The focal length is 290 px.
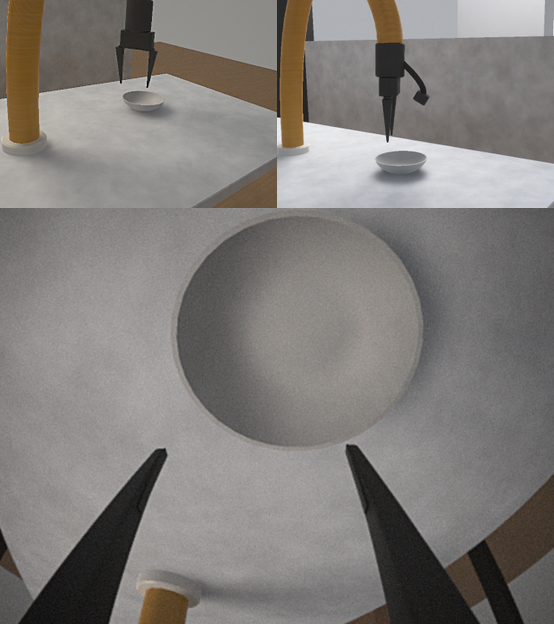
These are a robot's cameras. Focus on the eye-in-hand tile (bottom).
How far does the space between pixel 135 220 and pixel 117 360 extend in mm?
88

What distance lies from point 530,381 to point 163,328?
0.286 m

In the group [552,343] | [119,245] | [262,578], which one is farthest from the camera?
[262,578]

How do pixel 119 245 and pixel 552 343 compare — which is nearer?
pixel 119 245

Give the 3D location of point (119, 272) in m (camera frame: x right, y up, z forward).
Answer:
(-0.093, 0.084, 0.137)

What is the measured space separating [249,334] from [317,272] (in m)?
0.052

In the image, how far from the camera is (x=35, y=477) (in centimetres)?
22.5

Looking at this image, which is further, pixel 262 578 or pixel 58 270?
pixel 262 578

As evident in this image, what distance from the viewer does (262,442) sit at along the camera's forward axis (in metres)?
0.163

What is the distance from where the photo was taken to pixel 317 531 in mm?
261

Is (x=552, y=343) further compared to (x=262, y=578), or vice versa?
(x=262, y=578)

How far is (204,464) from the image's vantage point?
212 millimetres

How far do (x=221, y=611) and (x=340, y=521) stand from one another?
11.27 inches

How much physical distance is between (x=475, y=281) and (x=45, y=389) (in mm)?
317

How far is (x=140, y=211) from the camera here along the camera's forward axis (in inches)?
4.70

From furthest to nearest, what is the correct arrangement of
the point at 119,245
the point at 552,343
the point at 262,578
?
the point at 262,578, the point at 552,343, the point at 119,245

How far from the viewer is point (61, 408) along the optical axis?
18.3 centimetres

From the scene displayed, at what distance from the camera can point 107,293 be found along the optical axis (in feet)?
0.469

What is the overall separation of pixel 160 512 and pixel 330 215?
26.3cm

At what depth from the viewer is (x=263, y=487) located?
227 mm

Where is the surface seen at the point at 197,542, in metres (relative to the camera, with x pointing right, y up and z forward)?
(-0.082, -0.130, 0.270)

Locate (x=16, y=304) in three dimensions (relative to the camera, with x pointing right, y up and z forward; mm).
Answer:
(-188, 81, 136)

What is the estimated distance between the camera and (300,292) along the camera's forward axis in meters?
0.146
